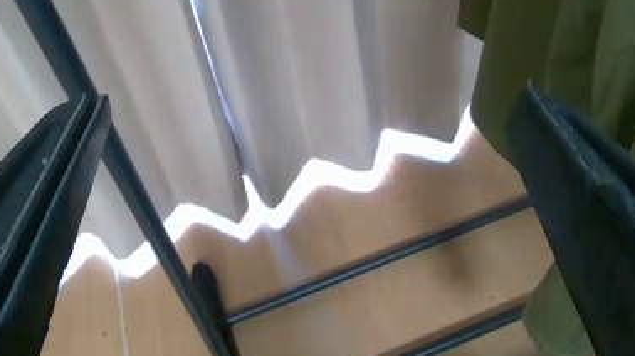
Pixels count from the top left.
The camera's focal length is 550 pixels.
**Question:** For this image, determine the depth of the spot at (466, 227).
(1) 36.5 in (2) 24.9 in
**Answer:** 1

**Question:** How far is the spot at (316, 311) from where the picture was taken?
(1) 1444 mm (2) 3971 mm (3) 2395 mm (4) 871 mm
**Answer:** 4

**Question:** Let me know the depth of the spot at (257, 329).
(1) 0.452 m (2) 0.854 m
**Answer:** 2

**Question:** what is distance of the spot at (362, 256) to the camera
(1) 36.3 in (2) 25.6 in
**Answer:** 1

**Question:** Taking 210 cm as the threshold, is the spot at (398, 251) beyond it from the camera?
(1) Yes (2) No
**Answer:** 2

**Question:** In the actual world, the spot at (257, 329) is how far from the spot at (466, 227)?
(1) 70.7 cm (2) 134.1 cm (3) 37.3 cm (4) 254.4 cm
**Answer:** 3

